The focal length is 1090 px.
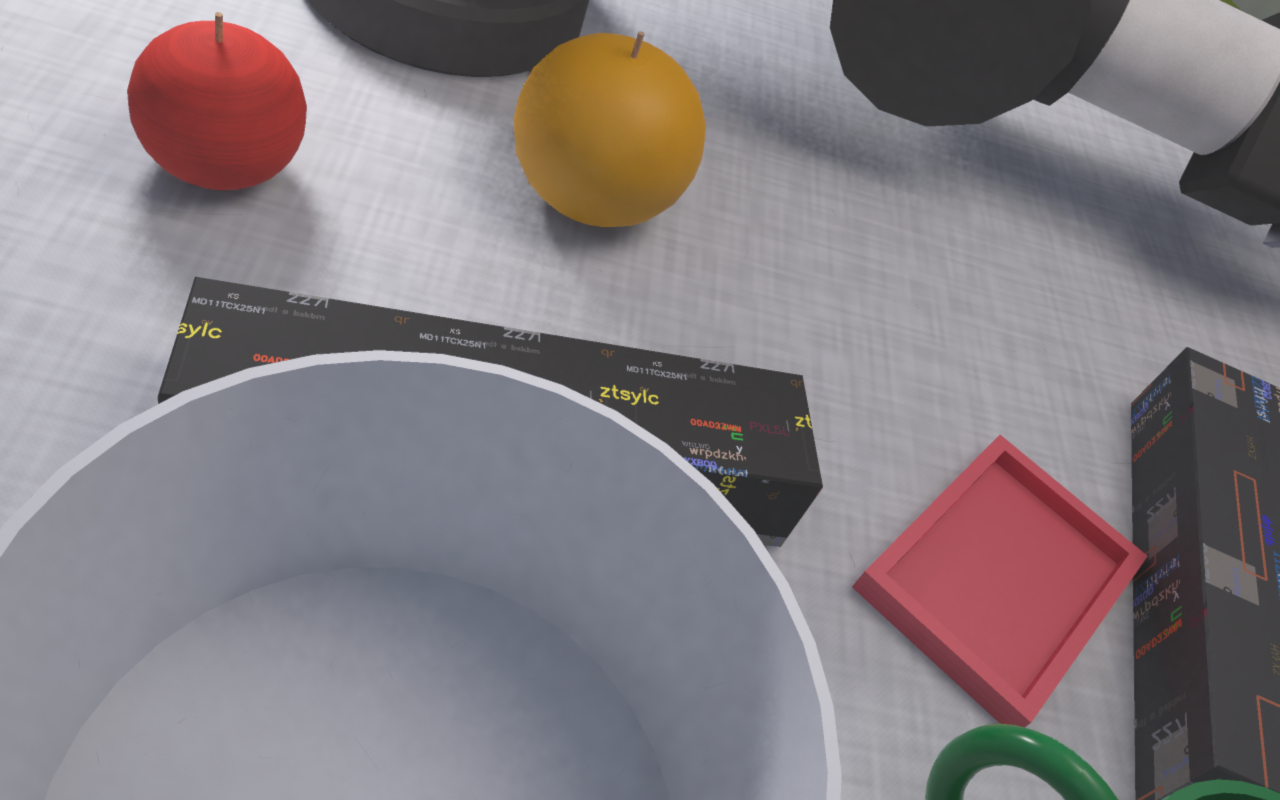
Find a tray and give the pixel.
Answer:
(1002, 581)

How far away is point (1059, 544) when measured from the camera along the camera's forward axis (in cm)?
40.8

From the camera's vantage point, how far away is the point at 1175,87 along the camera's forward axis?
1.583ft

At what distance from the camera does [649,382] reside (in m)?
0.35

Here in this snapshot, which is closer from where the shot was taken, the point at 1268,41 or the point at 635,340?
the point at 635,340

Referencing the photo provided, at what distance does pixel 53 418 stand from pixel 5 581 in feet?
0.45

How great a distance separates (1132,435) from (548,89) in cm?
28.2

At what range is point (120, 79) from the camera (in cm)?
42.9

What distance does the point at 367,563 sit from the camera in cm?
31.9

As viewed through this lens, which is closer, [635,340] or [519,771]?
[519,771]

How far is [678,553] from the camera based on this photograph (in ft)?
0.90

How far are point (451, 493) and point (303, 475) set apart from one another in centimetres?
4.0

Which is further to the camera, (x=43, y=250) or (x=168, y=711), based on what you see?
(x=43, y=250)

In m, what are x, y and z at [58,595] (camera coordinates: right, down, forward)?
(-0.123, 0.041, 0.230)

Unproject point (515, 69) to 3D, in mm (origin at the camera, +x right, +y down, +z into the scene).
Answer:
(-57, -151, 498)

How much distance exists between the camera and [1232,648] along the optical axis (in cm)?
34.9

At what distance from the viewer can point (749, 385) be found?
0.36 m

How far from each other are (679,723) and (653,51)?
255 mm
